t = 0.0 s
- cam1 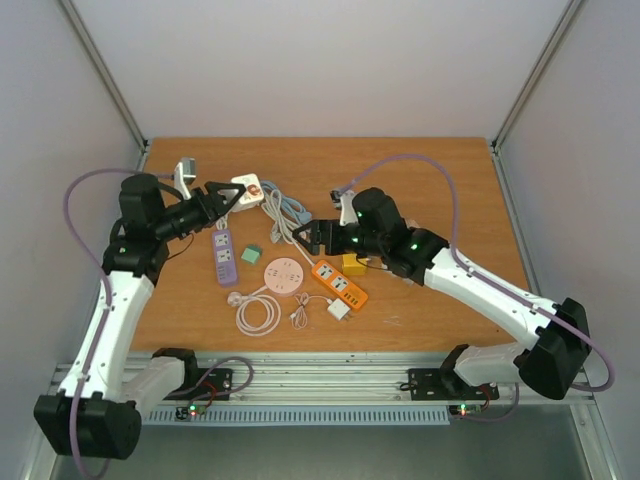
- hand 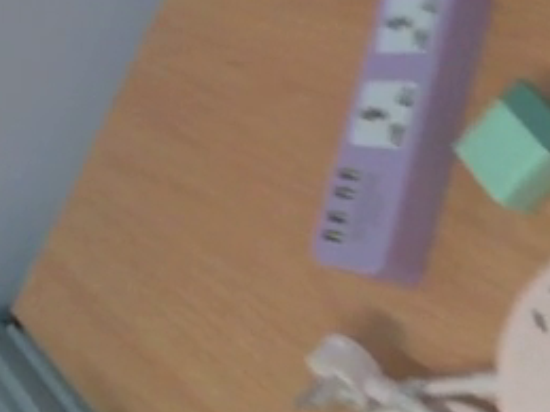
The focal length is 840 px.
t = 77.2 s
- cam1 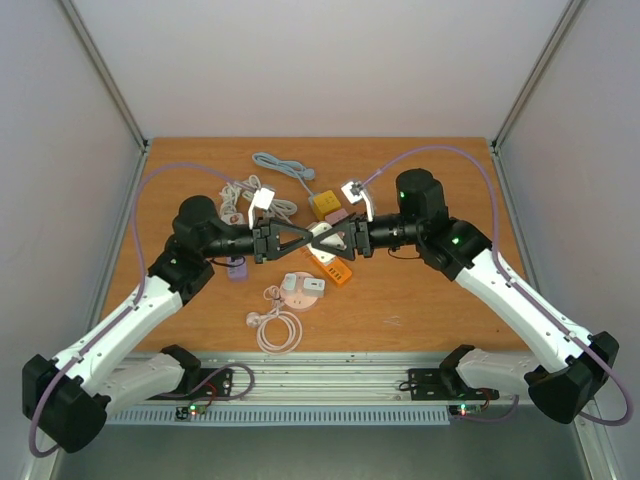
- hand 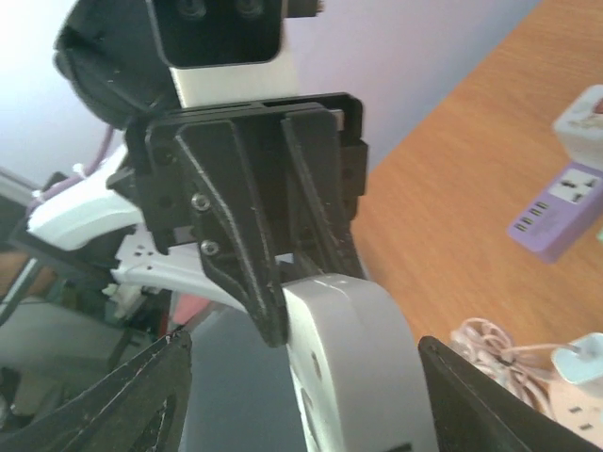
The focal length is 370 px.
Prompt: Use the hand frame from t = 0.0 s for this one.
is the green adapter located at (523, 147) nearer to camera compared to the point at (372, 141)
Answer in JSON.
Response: {"estimate": true}

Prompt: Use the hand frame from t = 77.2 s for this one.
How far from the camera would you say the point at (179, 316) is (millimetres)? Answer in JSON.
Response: {"estimate_mm": 930}

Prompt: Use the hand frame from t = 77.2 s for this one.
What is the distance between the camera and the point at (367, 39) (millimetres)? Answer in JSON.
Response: {"estimate_mm": 623}

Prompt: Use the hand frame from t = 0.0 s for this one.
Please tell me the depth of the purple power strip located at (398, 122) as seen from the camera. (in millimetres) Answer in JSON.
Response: {"estimate_mm": 396}

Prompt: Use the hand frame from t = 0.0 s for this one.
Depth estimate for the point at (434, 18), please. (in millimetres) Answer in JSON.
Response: {"estimate_mm": 398}

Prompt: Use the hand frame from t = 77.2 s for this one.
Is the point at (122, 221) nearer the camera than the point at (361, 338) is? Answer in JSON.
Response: {"estimate": false}

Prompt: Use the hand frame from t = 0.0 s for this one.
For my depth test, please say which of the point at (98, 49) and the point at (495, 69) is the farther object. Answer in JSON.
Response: {"estimate": "point at (98, 49)"}

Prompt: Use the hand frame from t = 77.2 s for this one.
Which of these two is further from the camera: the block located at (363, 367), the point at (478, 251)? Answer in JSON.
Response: {"estimate": "point at (478, 251)"}

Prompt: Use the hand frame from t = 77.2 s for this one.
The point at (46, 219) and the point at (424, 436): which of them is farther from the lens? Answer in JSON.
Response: {"estimate": "point at (46, 219)"}

